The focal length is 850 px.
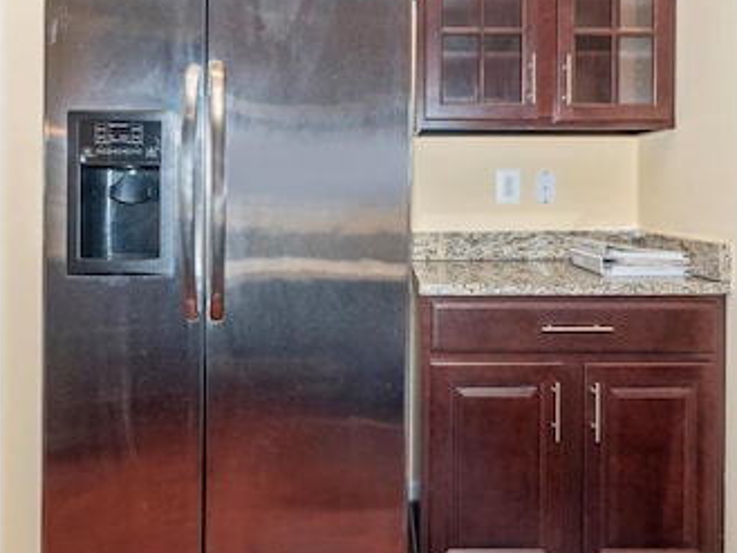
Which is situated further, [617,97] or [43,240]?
[617,97]

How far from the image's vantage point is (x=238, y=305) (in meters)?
2.09

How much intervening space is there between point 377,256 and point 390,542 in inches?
28.2

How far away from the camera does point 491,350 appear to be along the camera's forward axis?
2.42 m

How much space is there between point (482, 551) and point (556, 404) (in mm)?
467

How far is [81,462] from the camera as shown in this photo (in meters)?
2.13

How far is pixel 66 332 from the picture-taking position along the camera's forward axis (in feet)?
6.90

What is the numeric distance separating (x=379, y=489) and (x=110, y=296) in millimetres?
818

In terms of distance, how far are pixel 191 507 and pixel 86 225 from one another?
743 millimetres

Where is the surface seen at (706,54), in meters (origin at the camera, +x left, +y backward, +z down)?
(-1.00, -2.45, -0.65)

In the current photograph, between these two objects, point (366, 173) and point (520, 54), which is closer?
point (366, 173)

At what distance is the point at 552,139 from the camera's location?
3.10m

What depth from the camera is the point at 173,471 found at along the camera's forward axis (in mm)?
2132

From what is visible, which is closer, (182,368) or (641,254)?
(182,368)

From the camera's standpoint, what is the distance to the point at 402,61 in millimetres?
2045

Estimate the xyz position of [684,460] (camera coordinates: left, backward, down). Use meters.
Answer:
(-0.89, -2.43, 0.52)

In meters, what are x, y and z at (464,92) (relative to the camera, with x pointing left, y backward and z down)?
(-0.32, -2.77, -0.61)

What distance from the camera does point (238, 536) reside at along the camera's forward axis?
7.06 feet

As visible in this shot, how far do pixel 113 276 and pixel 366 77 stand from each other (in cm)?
79

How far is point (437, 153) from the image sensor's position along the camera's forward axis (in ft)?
10.2

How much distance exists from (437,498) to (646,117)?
138cm
